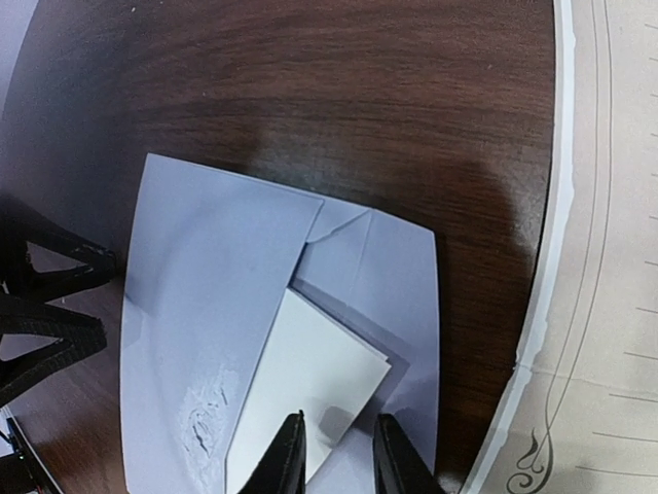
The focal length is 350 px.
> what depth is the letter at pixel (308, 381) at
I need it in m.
0.104 m or so.
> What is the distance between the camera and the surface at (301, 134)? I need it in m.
The camera is 0.110 m from the surface at (301, 134).
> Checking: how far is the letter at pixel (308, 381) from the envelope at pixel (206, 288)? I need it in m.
The distance is about 0.052 m.
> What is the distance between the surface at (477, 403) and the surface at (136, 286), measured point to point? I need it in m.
About 0.149 m apart.
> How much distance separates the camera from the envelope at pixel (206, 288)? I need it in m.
The depth is 0.124 m.
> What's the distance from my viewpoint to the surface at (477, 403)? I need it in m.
Close to 0.087 m.
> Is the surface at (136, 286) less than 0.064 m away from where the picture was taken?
No
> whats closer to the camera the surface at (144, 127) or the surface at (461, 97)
That would be the surface at (461, 97).
